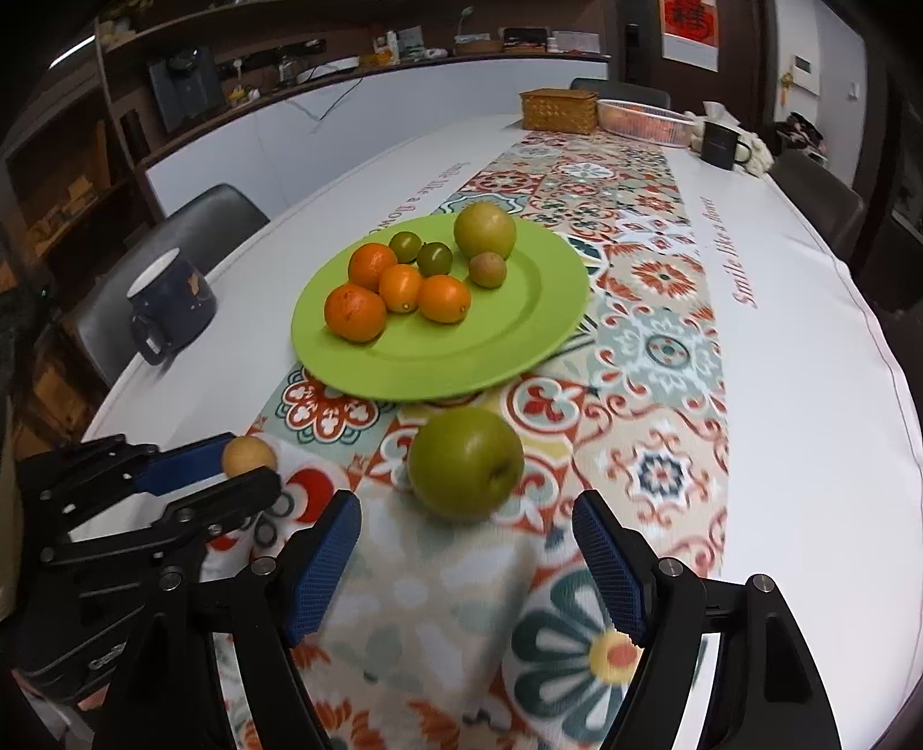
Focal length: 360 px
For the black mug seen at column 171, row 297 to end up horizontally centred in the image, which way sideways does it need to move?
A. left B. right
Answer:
B
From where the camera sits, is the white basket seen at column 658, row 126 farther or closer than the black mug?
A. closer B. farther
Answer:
B
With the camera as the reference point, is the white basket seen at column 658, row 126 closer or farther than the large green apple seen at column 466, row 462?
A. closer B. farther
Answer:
B
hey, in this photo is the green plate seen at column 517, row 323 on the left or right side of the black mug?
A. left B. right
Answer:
B
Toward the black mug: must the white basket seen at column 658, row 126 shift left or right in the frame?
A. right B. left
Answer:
B
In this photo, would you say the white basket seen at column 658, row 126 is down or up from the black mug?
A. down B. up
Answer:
B
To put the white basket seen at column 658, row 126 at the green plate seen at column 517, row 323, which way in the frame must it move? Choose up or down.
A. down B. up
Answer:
A
